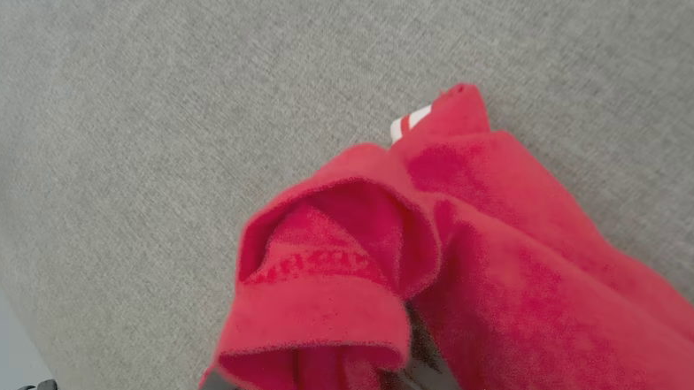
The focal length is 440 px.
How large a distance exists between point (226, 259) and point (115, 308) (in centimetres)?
7.1

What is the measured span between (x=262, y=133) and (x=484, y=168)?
9.3 cm

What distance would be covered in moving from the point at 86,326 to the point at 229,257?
0.098 meters

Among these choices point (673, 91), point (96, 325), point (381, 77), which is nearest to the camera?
point (673, 91)

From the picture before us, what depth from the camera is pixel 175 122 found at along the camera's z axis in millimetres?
196

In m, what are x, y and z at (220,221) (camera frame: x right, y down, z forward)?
(-0.052, 0.011, 0.177)

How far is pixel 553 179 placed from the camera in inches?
4.76

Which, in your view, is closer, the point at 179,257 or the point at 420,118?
the point at 420,118

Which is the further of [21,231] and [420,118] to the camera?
[21,231]

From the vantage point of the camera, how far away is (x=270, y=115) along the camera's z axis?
0.582ft

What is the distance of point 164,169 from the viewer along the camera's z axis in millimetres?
195

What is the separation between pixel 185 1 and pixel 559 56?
0.166 m

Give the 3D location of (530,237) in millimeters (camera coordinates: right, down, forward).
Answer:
(46, 11, 112)

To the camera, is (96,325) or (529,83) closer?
(529,83)

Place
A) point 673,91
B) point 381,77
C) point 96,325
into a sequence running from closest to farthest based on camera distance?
point 673,91, point 381,77, point 96,325

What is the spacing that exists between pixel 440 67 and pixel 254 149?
7.7 cm

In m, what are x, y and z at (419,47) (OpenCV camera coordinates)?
(0.025, -0.052, 0.160)

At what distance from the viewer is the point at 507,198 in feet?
0.380

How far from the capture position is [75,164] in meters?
0.220

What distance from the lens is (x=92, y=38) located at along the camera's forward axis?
0.229m

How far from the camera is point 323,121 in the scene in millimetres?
168

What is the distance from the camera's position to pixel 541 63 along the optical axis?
144 mm
